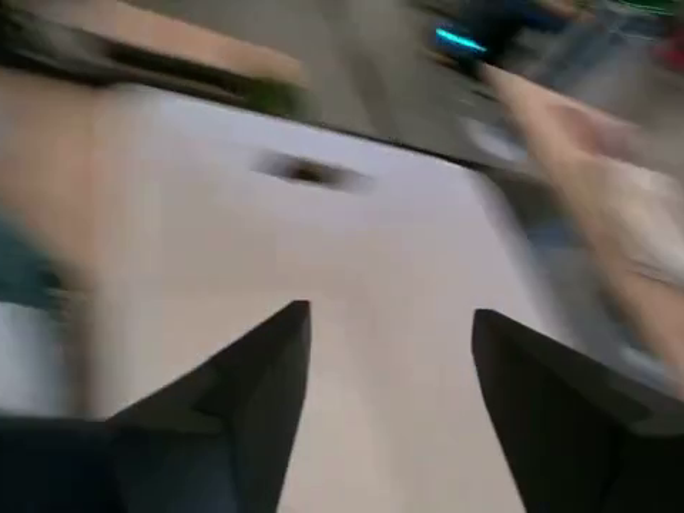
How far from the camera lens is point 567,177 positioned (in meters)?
0.943

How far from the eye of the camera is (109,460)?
0.035m

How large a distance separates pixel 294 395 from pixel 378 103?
7.291 feet

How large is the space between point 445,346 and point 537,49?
288.0cm

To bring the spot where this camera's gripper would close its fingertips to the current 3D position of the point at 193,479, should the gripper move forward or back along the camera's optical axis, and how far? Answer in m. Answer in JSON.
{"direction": "back", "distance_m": 0.059}

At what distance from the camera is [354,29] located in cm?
247.0

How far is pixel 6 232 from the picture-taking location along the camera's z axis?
336 mm

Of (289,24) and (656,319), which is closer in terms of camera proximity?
(656,319)

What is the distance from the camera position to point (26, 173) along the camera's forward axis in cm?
43.2

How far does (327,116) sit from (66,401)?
1.735 m

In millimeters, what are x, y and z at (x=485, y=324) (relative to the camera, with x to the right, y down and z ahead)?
(30, 14, 97)

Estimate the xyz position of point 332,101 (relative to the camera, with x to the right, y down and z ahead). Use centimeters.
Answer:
(-3.9, -67.4, 200.5)

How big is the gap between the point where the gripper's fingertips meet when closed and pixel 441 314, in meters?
0.310

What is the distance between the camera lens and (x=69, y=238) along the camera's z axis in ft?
1.378

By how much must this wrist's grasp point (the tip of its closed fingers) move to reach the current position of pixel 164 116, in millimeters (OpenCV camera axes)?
(-116, -102, 162)

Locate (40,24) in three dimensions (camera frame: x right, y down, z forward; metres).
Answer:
(-0.332, -0.255, 0.504)

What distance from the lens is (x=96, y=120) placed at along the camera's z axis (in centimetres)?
50.3

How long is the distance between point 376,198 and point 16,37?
429mm

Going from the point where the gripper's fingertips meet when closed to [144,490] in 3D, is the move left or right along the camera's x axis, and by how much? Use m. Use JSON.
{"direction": "left", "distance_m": 0.028}

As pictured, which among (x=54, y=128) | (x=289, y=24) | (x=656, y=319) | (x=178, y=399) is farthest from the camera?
(x=289, y=24)

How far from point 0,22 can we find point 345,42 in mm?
2092

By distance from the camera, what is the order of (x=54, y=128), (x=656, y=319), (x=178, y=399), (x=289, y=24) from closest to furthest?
(x=178, y=399) → (x=54, y=128) → (x=656, y=319) → (x=289, y=24)

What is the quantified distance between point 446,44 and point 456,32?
0.089m

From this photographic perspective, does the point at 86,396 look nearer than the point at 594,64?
Yes

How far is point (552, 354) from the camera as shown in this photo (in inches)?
3.11

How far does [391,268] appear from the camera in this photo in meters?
0.445

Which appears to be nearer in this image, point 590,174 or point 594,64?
point 590,174
